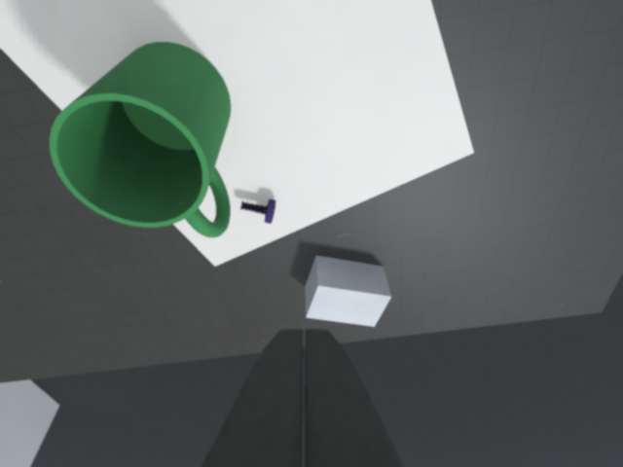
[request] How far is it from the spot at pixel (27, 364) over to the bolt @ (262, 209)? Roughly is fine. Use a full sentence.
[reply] The bolt @ (262, 209) lies at a distance from the spot at pixel (27, 364) of about 36 centimetres.
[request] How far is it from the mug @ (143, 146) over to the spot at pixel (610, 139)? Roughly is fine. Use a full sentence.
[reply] The spot at pixel (610, 139) lies at a distance from the mug @ (143, 146) of about 33 centimetres.
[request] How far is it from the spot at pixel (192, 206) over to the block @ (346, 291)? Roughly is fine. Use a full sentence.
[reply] The block @ (346, 291) lies at a distance from the spot at pixel (192, 206) of about 16 centimetres.
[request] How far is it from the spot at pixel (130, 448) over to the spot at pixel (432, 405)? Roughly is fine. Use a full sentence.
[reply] The spot at pixel (432, 405) lies at a distance from the spot at pixel (130, 448) of about 181 centimetres.
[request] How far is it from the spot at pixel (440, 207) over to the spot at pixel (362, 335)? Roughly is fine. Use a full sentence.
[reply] The spot at pixel (362, 335) lies at a distance from the spot at pixel (440, 207) of about 18 centimetres.
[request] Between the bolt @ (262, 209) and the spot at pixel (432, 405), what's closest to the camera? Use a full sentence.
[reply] Out of the bolt @ (262, 209) and the spot at pixel (432, 405), closest to the camera is the bolt @ (262, 209).
